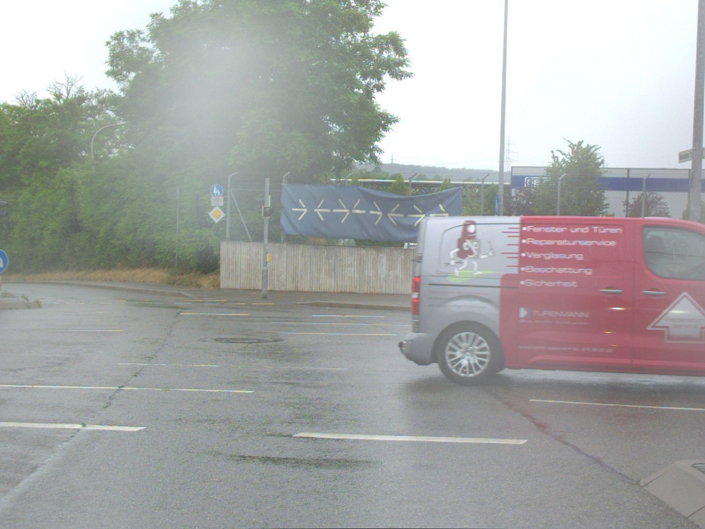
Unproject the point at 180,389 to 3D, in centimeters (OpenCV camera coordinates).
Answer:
(-178, 129, 1566)

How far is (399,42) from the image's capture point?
5037cm

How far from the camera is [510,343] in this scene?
16.0m

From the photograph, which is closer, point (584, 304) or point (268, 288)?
point (584, 304)

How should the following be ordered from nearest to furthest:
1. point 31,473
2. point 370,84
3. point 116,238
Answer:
point 31,473
point 370,84
point 116,238

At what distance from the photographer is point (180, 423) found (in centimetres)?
1272

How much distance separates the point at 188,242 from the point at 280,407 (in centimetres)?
4323

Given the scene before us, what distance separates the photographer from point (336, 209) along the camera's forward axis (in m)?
44.2

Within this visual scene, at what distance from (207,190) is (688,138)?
36358 mm

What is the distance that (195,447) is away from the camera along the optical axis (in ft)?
36.6

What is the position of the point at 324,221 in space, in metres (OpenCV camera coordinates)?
(-0.81, -1.26, 44.58)

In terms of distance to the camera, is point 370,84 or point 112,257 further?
point 112,257

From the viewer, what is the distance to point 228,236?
162 ft

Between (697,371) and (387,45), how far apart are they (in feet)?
117

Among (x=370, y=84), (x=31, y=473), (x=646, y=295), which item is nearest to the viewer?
(x=31, y=473)

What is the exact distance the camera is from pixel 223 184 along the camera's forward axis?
1863 inches

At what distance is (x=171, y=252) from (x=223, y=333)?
3672 cm

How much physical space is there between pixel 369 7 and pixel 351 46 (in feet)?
4.75

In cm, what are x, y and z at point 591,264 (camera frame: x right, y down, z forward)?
(251, 0, 1585)

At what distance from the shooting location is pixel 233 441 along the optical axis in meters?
11.6

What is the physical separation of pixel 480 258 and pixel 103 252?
59106 mm

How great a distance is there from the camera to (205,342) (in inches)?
903

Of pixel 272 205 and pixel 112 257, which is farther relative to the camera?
pixel 112 257
